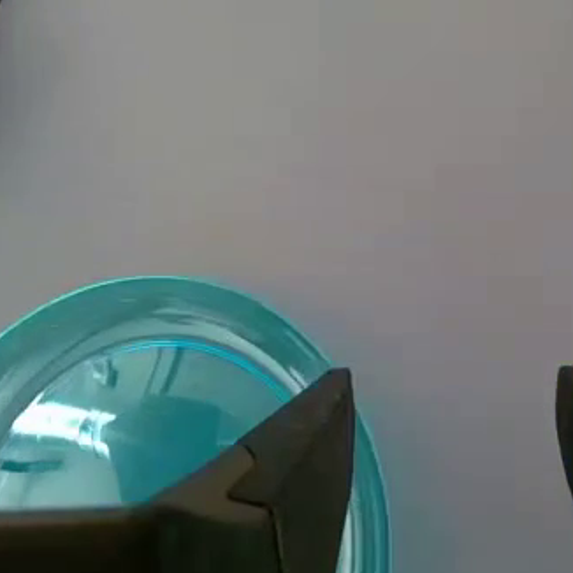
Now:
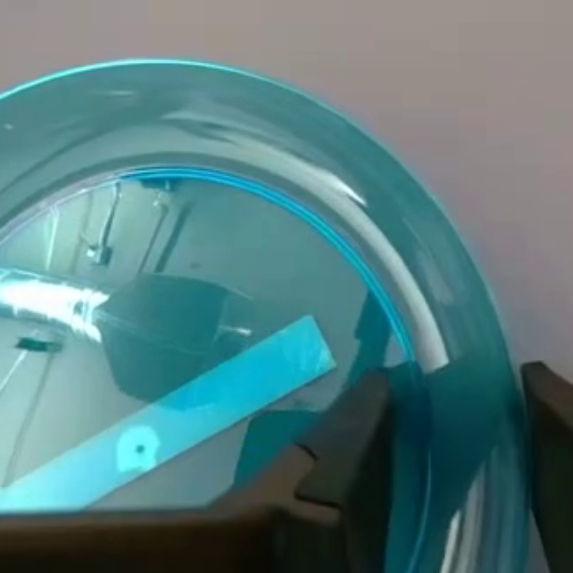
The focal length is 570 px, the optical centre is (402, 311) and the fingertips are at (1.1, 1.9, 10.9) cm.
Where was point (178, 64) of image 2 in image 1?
[163, 278]
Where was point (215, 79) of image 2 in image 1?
[187, 289]
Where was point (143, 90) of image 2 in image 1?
[141, 298]
